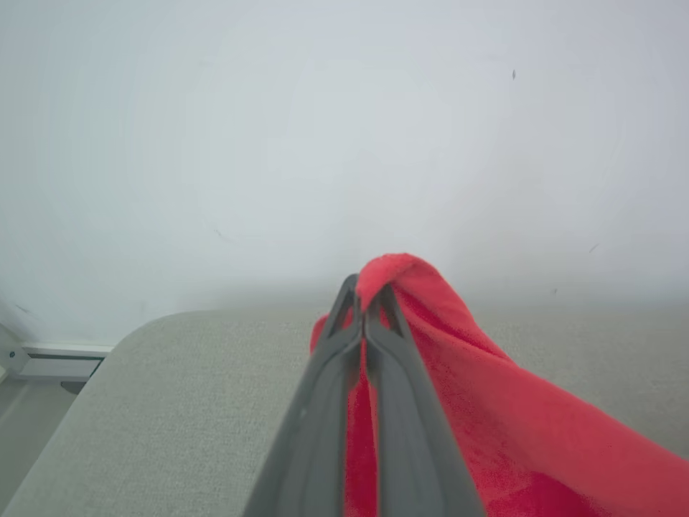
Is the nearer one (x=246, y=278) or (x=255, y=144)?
(x=255, y=144)

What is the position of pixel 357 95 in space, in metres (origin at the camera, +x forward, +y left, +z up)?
(0.389, -0.013, 0.183)

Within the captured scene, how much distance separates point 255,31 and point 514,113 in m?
0.30

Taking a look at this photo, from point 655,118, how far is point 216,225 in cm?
57.3

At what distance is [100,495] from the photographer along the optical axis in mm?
283

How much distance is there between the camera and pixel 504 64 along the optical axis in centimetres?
35.9

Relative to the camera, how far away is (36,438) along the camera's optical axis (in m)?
0.69

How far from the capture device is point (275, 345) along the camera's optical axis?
0.39m

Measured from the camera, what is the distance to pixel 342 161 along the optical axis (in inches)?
17.29

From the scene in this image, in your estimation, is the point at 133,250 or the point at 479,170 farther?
the point at 133,250

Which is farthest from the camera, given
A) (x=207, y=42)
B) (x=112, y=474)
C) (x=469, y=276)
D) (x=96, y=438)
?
(x=469, y=276)

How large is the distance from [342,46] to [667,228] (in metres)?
0.50

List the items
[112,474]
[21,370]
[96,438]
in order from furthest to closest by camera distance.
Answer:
[21,370]
[96,438]
[112,474]

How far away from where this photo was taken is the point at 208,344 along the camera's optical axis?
1.305ft

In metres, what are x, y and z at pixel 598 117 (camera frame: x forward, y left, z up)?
(0.384, -0.291, 0.162)

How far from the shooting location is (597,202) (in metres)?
0.45

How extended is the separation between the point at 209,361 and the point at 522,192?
0.43 m

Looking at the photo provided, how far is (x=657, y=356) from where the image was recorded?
1.137 ft

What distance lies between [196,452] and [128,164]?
1.196 ft

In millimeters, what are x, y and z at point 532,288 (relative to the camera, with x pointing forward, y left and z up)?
(550, -298, -48)

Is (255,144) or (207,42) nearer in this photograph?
(207,42)

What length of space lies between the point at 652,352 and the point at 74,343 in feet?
3.08

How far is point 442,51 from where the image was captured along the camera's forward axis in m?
0.36
